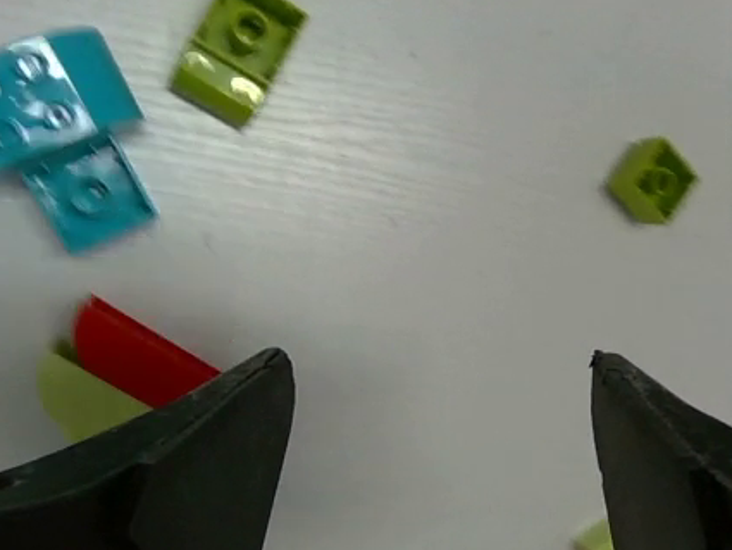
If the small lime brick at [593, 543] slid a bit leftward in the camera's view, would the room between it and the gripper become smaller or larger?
Smaller

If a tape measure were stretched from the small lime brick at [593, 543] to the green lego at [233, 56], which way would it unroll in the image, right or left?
Left

